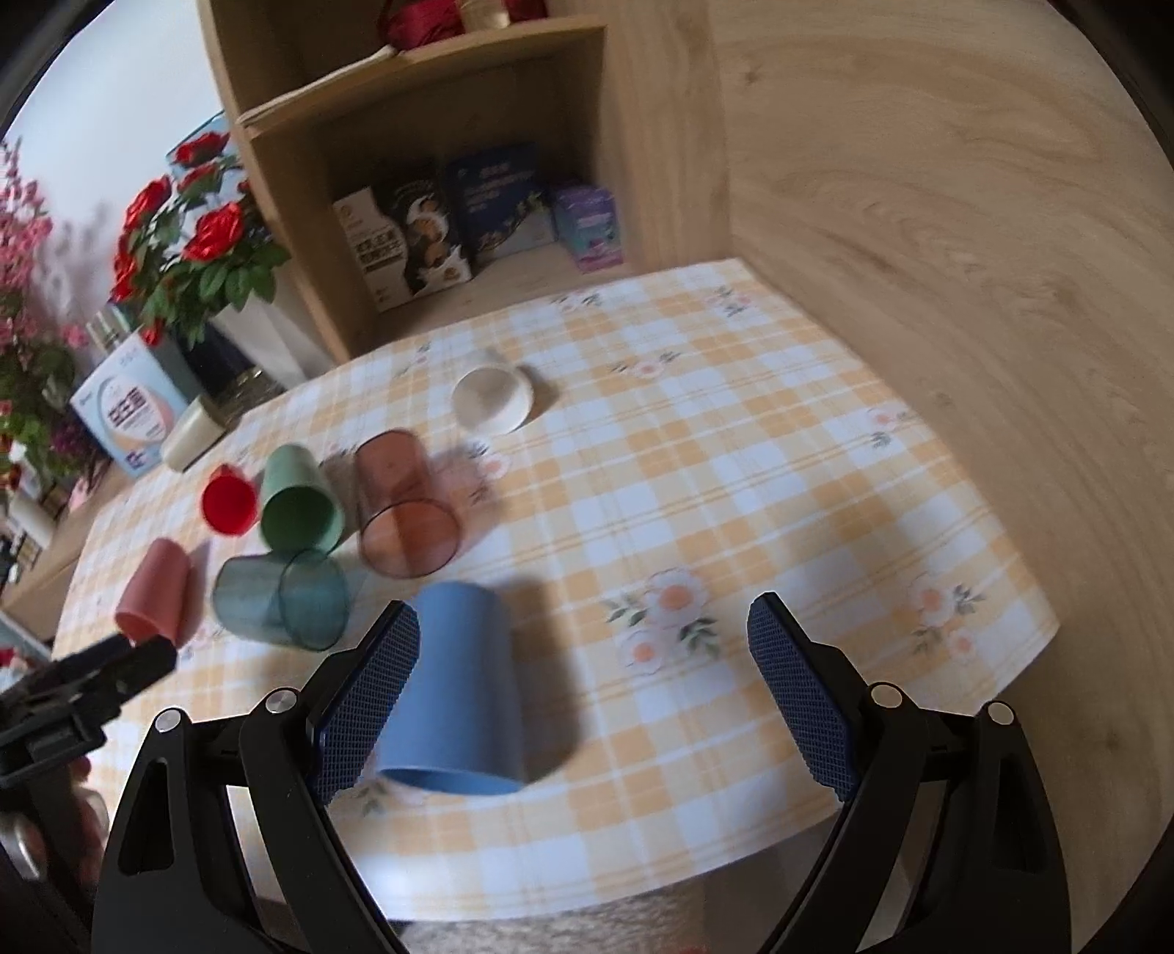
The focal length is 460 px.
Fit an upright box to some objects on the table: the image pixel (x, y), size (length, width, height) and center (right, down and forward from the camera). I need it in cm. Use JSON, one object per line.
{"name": "transparent brown cup", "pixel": [410, 528], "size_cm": [8.7, 6.5, 6.7], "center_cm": [-12.2, 1.8, 30.1]}

